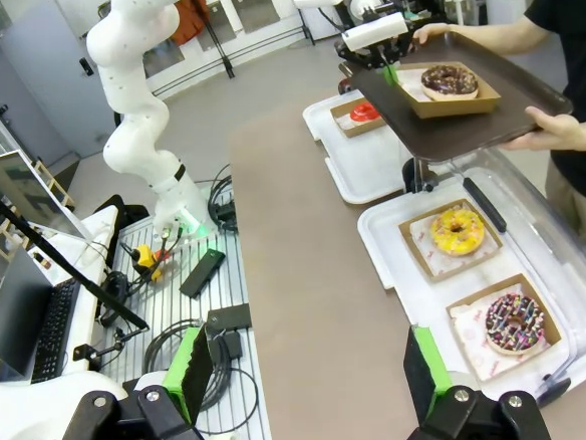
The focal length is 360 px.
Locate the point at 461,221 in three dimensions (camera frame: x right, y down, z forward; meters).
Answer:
(0.293, 0.001, 0.589)

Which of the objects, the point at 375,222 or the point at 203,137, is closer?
the point at 375,222

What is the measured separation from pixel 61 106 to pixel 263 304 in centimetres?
434.0

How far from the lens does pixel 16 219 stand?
493mm

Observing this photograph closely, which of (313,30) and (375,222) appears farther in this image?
(313,30)

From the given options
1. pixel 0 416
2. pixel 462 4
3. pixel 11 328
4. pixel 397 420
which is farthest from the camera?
pixel 462 4

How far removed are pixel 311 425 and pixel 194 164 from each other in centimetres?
268.9

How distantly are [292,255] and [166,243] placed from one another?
503 millimetres

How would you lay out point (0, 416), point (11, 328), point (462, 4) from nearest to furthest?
1. point (0, 416)
2. point (11, 328)
3. point (462, 4)

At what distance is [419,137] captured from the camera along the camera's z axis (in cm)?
47.3

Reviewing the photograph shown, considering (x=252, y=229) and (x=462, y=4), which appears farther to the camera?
(x=462, y=4)

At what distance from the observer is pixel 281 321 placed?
618 mm

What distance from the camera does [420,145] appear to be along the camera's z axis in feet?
1.512

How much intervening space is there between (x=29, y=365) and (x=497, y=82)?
132.1cm

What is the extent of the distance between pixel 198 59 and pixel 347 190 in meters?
4.084

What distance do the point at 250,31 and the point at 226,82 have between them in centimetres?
72.8

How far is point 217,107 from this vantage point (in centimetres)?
355.5

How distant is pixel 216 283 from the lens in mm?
927

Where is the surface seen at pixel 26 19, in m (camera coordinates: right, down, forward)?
(-2.935, -2.257, 2.789)

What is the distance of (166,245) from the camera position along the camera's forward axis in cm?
104.1

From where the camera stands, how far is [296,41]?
412.1cm

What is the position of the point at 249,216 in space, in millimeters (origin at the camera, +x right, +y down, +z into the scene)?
(-100, -8, 832)

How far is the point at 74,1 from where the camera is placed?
297.9 centimetres
